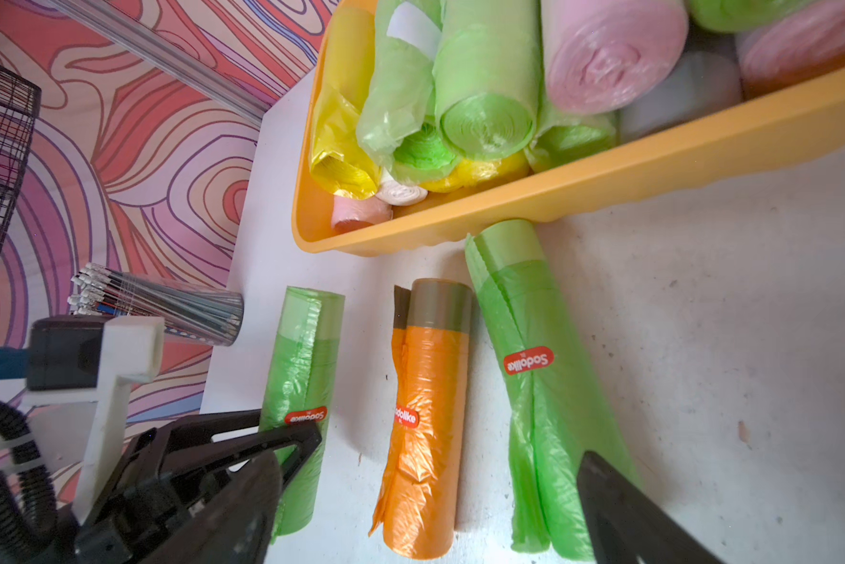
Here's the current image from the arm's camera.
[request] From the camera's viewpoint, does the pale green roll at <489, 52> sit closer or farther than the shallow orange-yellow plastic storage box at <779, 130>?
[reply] farther
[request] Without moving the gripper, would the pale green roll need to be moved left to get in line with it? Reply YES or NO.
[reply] YES
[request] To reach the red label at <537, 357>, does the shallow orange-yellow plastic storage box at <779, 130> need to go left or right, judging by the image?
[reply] left
